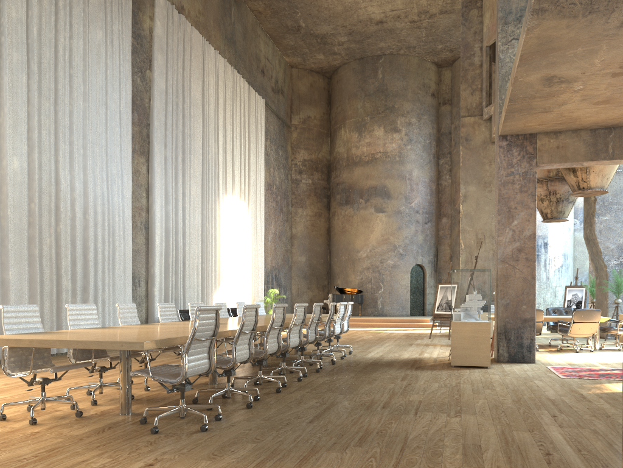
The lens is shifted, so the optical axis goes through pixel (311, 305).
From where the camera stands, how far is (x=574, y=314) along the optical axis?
10.7 meters

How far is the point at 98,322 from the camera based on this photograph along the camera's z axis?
19.7 feet

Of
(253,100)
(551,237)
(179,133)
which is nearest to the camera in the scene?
(179,133)

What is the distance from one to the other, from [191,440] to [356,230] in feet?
66.0

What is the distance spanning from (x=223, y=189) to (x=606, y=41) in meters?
12.6

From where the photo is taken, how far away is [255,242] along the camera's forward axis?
769 inches

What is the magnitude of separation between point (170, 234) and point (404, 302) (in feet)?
40.2

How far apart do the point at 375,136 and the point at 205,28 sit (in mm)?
9246

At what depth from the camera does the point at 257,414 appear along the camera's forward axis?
5.01 m

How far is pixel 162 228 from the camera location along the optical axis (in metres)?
13.4

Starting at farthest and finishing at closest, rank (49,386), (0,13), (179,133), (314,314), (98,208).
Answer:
(179,133) → (98,208) → (0,13) → (314,314) → (49,386)

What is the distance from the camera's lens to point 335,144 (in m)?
24.5

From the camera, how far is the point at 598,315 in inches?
424

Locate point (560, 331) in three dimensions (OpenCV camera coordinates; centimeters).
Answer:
(516, 53, 1110)

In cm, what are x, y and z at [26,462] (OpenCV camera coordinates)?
(-188, 103, 353)

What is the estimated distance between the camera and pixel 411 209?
2313 centimetres

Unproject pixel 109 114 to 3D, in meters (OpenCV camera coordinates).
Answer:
(-4.30, -4.08, 11.41)

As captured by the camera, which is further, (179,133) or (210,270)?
(210,270)

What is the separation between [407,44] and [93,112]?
15.6 metres

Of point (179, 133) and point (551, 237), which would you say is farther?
point (551, 237)

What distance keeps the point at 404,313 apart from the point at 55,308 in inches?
623

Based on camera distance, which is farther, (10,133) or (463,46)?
(463,46)

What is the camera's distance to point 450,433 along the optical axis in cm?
429
